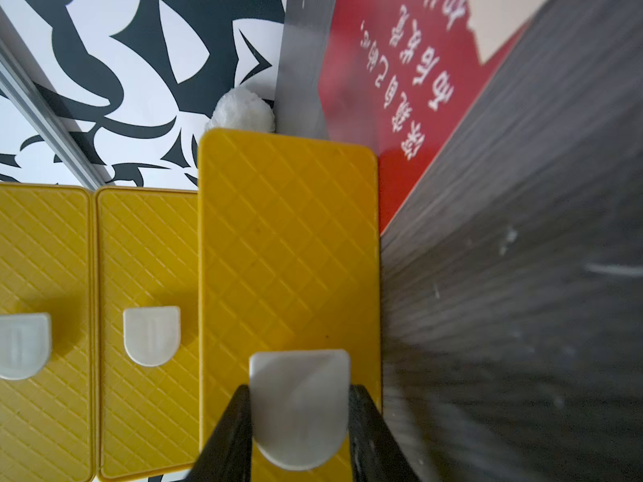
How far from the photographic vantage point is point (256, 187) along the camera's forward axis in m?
0.098

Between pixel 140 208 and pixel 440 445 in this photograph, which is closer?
pixel 440 445

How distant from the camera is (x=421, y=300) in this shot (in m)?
0.087

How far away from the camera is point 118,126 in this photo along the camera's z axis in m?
0.515

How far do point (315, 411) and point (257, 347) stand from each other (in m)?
0.028

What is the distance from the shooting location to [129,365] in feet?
0.571

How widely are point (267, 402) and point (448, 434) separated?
53 mm

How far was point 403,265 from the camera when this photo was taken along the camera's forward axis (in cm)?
9.7

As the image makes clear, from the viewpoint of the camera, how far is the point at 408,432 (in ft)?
0.313

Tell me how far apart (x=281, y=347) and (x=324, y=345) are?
16 mm

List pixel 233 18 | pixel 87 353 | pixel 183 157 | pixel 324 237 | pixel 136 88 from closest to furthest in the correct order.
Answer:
pixel 324 237, pixel 87 353, pixel 233 18, pixel 136 88, pixel 183 157

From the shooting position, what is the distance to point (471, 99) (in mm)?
68

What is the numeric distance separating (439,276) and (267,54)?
18.71 inches

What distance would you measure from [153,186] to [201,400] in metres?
0.734

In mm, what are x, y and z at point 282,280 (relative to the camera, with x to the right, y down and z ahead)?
(-15, 14, 100)

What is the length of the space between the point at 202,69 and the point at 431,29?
0.481 meters

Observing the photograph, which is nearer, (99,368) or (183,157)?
(99,368)

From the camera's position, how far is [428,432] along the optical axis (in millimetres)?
85

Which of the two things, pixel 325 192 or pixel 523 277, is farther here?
pixel 325 192

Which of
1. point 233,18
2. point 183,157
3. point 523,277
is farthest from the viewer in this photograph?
point 183,157

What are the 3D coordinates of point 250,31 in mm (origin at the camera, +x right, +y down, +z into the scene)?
(-108, -293, 404)

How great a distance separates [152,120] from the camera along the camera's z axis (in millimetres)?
517

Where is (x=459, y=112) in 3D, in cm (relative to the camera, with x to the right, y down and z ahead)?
(3.5, -3.0, 7.1)
